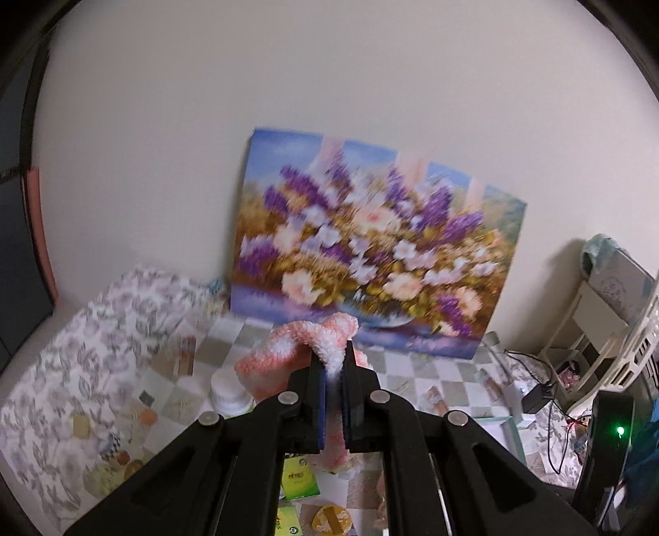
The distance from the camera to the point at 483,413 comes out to 0.399 meters.
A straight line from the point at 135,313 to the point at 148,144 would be 0.424 meters long.
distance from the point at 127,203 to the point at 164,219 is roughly 0.163 meters
